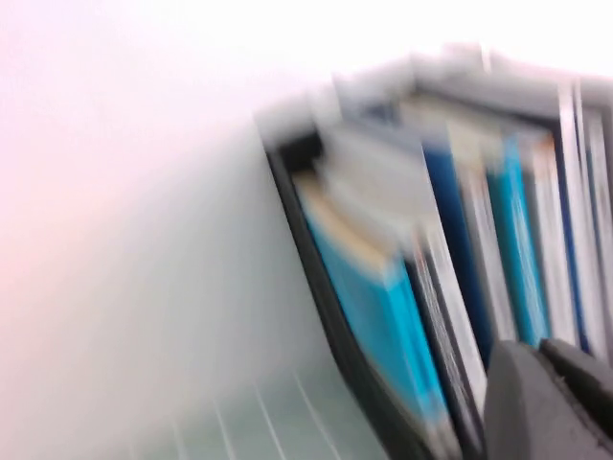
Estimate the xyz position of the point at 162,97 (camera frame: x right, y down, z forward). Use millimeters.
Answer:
(-139, -132, 558)

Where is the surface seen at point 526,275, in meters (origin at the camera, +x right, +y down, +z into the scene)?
(0.158, 0.029, 0.426)

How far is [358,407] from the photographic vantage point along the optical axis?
0.616 metres

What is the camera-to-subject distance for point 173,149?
0.581 m

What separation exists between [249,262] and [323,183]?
211 millimetres

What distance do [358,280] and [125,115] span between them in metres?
0.285

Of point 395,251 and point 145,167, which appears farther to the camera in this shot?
point 145,167

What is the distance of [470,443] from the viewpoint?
449 millimetres

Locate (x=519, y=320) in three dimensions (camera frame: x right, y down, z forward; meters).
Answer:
(0.161, 0.065, 0.449)

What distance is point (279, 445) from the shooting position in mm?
591

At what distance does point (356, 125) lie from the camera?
46.3 centimetres

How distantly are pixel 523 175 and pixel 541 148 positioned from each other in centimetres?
2.1

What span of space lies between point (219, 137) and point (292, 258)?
0.169 meters

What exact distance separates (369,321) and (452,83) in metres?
0.226

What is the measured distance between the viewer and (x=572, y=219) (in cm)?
43.3

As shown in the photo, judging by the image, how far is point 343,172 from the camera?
0.476m

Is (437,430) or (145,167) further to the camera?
(145,167)

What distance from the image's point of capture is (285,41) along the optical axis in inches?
22.92

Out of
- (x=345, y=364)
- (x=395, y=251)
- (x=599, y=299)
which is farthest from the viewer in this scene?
(x=345, y=364)

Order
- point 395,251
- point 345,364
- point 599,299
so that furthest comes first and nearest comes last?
1. point 345,364
2. point 599,299
3. point 395,251

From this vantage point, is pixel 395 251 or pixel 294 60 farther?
pixel 294 60

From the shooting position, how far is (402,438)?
1.611ft

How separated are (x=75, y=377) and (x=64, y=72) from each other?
320mm
